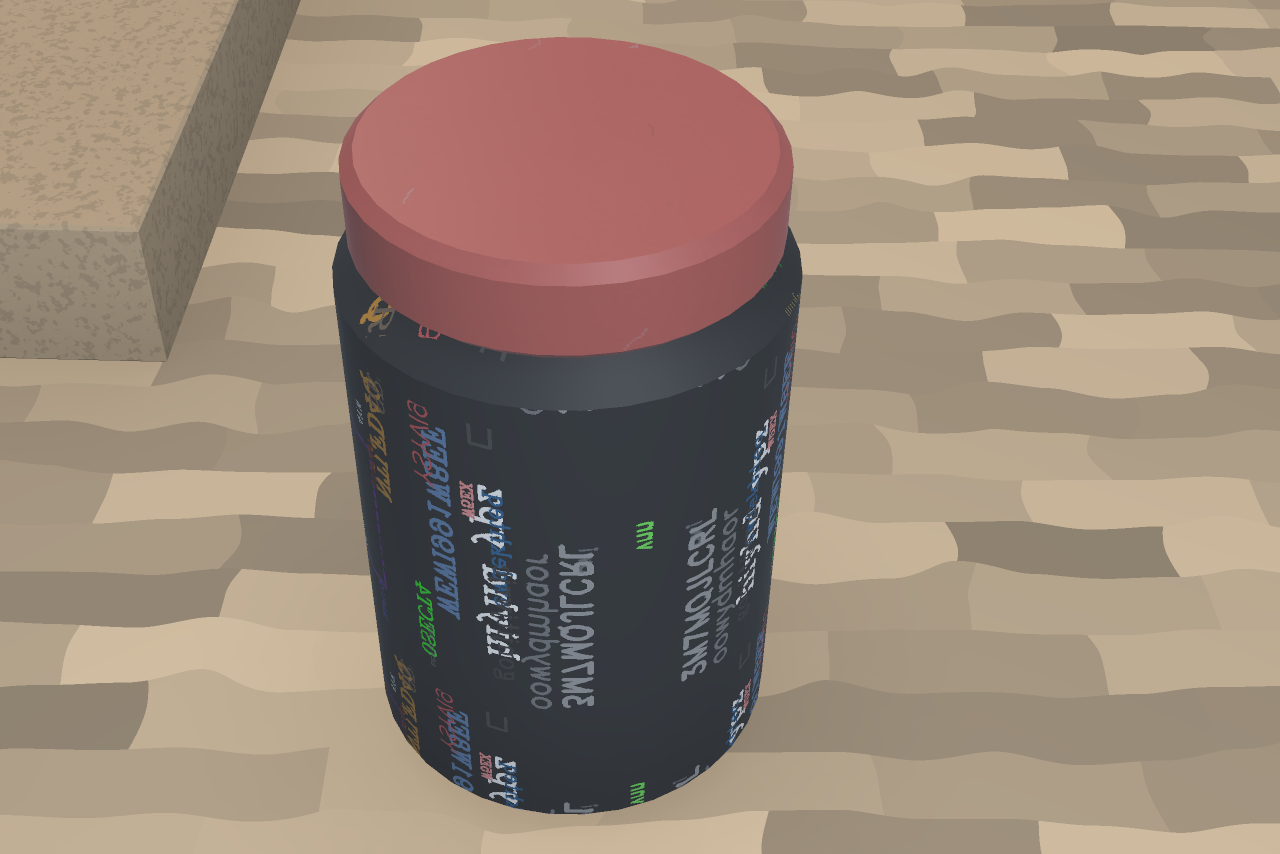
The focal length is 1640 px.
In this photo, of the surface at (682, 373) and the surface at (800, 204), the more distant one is the surface at (800, 204).
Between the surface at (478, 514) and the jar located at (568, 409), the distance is 1.0 in.
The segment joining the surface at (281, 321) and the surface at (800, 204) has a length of 5.3 in.
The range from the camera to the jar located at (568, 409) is 8.4 in.
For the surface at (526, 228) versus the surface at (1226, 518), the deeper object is the surface at (1226, 518).
